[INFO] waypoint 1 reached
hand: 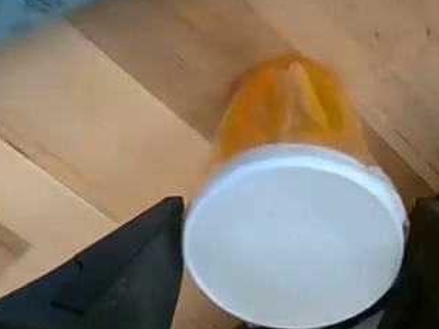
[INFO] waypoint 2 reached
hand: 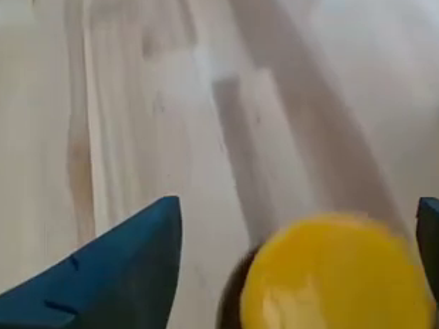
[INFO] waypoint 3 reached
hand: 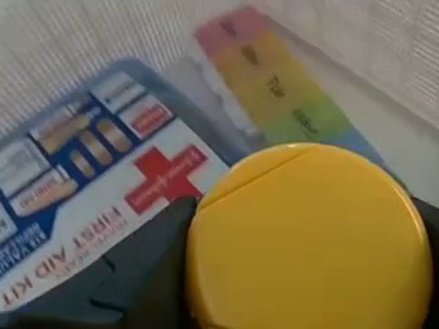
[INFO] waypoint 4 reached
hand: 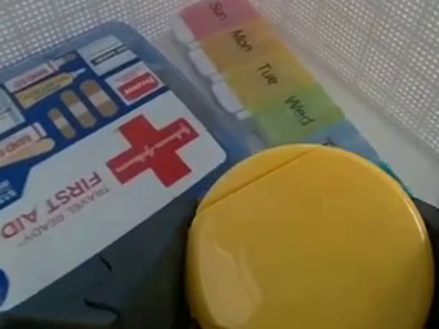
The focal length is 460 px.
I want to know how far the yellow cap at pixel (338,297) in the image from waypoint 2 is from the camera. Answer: 0.114 m
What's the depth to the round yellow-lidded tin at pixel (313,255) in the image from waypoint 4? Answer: 0.082 m
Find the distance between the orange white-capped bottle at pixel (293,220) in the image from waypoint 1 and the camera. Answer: 0.093 m
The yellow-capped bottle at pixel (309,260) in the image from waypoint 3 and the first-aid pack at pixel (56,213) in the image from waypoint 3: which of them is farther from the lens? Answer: the first-aid pack
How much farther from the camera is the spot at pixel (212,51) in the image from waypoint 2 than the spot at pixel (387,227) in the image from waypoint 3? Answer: 0.272 m
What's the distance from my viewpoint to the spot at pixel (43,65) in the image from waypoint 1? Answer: 0.150 m
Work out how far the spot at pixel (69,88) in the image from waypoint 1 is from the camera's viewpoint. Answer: 0.154 m
